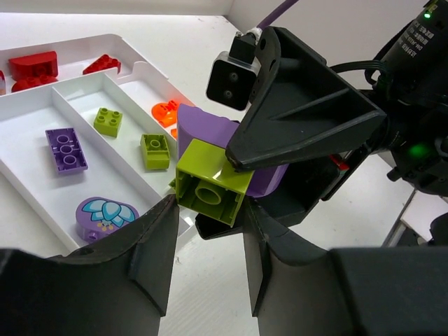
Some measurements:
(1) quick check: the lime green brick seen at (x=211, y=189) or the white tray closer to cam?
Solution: lime green brick
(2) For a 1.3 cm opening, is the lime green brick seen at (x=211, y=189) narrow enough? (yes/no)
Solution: No
